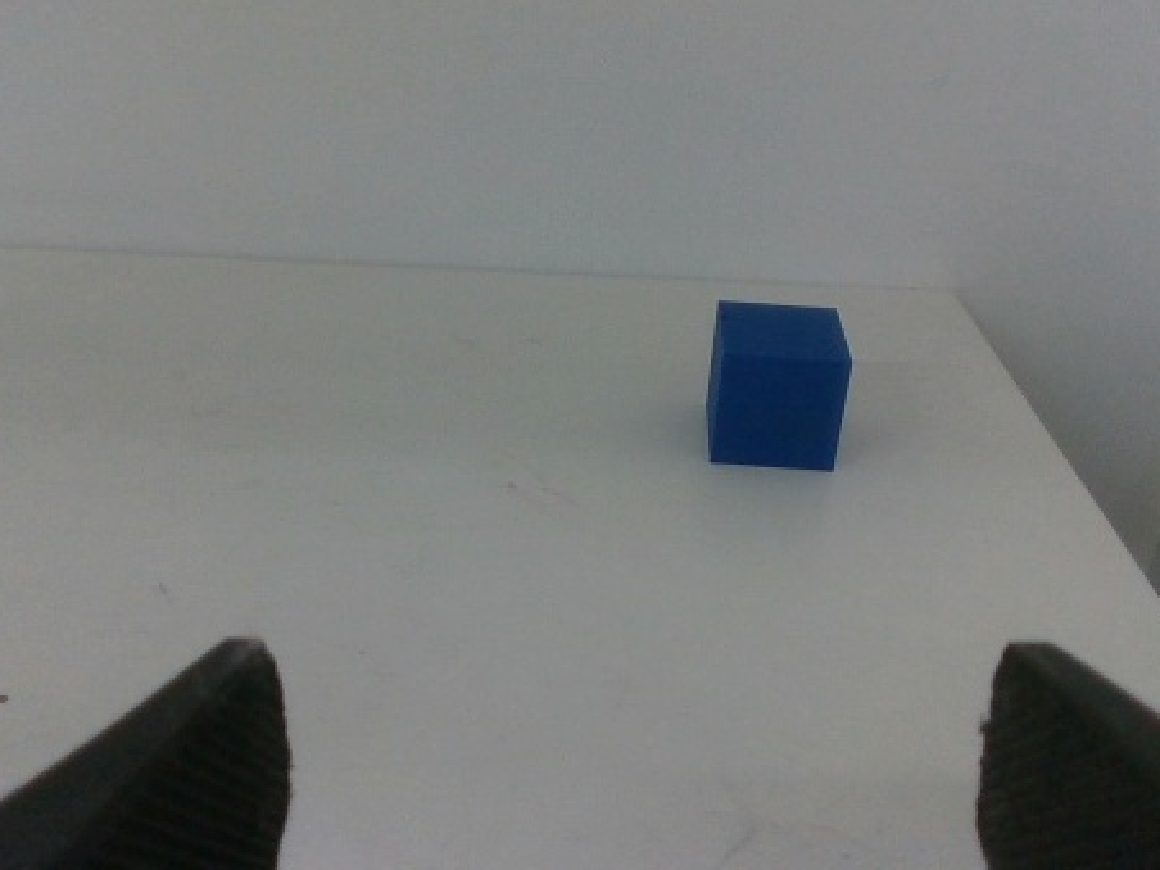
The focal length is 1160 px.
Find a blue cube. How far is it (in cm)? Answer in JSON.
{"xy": [781, 360], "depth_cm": 44.6}
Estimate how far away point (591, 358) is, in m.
0.556
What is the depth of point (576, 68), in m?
0.598
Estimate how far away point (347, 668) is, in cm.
35.4
